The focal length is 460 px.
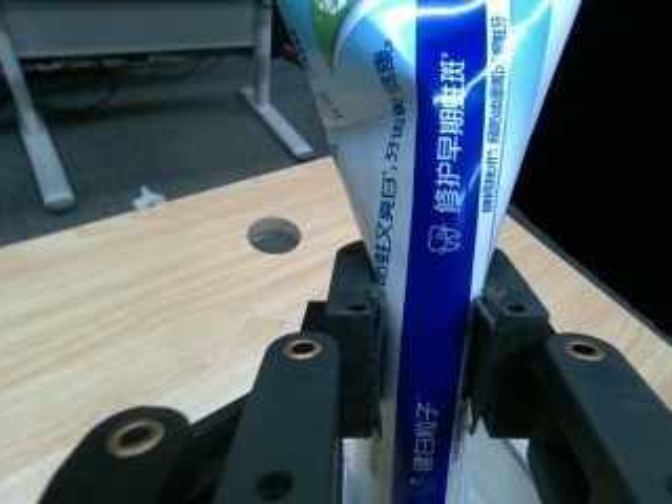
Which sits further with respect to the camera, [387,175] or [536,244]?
[536,244]

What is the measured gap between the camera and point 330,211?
18.42 inches

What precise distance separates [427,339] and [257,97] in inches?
70.92

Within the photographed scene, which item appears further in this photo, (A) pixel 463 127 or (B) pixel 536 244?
(B) pixel 536 244

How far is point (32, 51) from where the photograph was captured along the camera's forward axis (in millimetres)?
1345

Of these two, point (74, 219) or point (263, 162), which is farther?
point (263, 162)

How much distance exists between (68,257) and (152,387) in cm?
14.3

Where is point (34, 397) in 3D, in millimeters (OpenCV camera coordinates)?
(-191, 93, 304)

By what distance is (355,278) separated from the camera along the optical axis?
9.0cm

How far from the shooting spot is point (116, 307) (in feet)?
1.173

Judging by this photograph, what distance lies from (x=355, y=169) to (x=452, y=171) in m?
0.017

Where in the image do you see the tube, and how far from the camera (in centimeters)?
(442,211), 7.7 centimeters

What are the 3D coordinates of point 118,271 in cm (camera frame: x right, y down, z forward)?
(-17.4, 1.6, 38.0)

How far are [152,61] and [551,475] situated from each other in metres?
2.146

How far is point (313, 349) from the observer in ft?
0.241

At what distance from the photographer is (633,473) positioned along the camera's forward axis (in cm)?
4.6

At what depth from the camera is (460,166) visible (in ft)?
0.247

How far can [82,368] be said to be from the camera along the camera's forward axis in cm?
32.1
